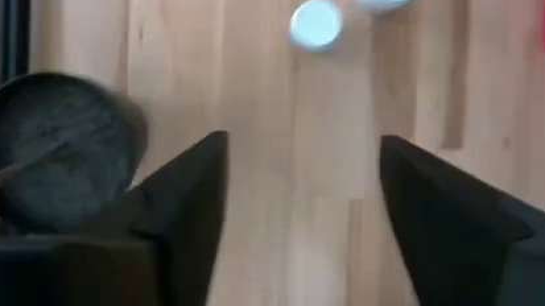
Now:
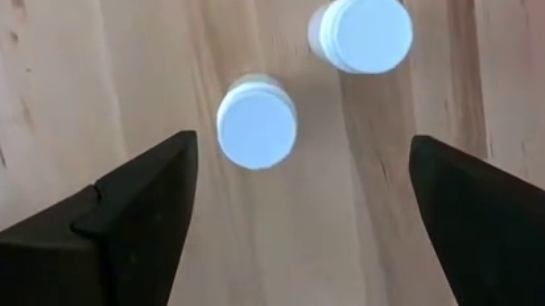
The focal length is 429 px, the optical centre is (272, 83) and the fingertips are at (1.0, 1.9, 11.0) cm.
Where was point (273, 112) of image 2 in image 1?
[329, 14]
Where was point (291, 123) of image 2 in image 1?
[338, 22]
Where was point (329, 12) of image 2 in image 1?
out of view
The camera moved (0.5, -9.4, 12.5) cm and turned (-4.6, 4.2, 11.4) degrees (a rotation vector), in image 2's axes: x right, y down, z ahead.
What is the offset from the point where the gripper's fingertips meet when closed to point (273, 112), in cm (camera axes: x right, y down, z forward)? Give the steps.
In image 1: (329, 14)
Lens distortion: small
Corrected for the turn = (329, 14) rotated by (4.6, -4.2, -11.4) degrees = (280, -28)
Disparity in y = -28 - 112 = -140 px
Pixels from centre = -28 - 83 = -111 px
Depth = (focal length * move down - pixels from centre * move ahead) / disparity = (429 * (-9.4) - (-111) * 12.5) / (-140) = (-4032.6 - (-1387.5)) / (-140) = -2645.1 / (-140) = 18.9 cm
Right of the camera = (x - centre x) * depth / focal length = (273 - 272) * 18.9 / 429 = 0.0 cm
Down from the camera = (y - centre y) * depth / focal length = (112 - 83) * 18.9 / 429 = 1.3 cm
Offset = (right, down, depth) - fingertips = (0.0, 1.3, 18.9) - (1.0, 1.9, 11.0) = (-1.0, -0.6, 7.9) cm
Would closing now pinch that exact spot? no
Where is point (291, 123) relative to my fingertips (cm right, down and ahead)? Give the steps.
In image 1: (338, 22)
Lens distortion: small
Corrected for the turn = (338, 22) rotated by (4.6, -4.2, -11.4) degrees = (290, -22)
Disparity in y = -22 - 123 = -145 px
Pixels from centre = -22 - 83 = -105 px
Depth = (focal length * move down - pixels from centre * move ahead) / disparity = (429 * (-9.4) - (-105) * 12.5) / (-145) = (-4032.6 - (-1312.5)) / (-145) = -2720.1 / (-145) = 18.8 cm
Right of the camera = (x - centre x) * depth / focal length = (291 - 272) * 18.8 / 429 = 0.8 cm
Down from the camera = (y - centre y) * depth / focal length = (123 - 83) * 18.8 / 429 = 1.8 cm
Offset = (right, down, depth) - fingertips = (0.8, 1.8, 18.8) - (1.0, 1.9, 11.0) = (-0.2, -0.1, 7.8) cm
Would closing now pinch that exact spot? no
